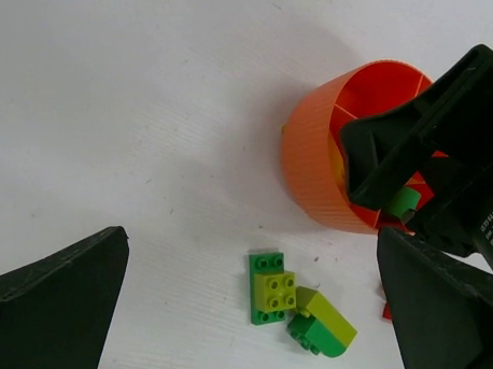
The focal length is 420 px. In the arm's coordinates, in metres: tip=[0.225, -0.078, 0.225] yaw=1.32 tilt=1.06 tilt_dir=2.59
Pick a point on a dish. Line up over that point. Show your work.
Dish: pixel (322, 156)
Spot straight below the gripper: (134, 232)
Offset right in the picture ≈ 0.123 m
Offset up in the picture ≈ 0.057 m
Picture right, in the arm's axes = (cos(yaw), sin(yaw)) = (cos(1.32), sin(1.32)) = (0.248, 0.969)
Picture up, in the arm's axes = (-sin(yaw), cos(yaw)) = (-0.969, 0.248)
Move = offset right × picture right + offset up × picture up = 0.123 × (0.248, 0.969) + 0.057 × (-0.969, 0.248) = (-0.025, 0.133) m
Goal = tip + move = (0.225, -0.078) + (-0.025, 0.133) = (0.200, 0.055) m
Length of the move = √((-0.025)² + 0.133²) = 0.135 m
Lined up to begin with (within 0.02 m)? 0.135 ≥ 0.02, so no
